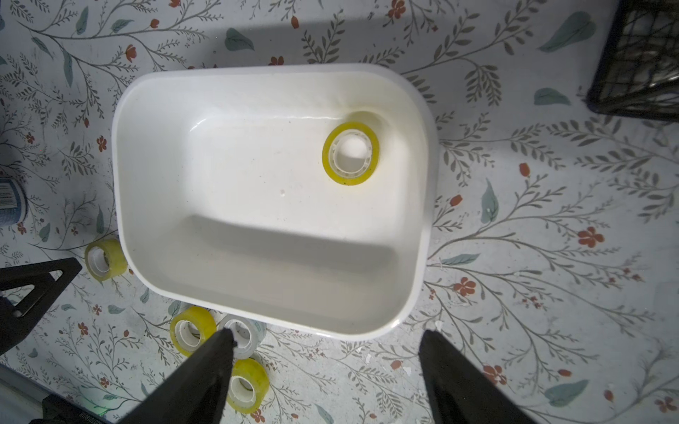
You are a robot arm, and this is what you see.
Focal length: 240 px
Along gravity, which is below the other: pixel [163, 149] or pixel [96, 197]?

It's pixel [96, 197].

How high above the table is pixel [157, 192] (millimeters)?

Its height is 37 mm.

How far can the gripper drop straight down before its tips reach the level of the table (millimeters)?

I'd estimate 127 mm.

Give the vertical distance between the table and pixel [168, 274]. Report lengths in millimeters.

It's 60 mm up.

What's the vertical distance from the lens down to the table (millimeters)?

The camera is at 211 mm.

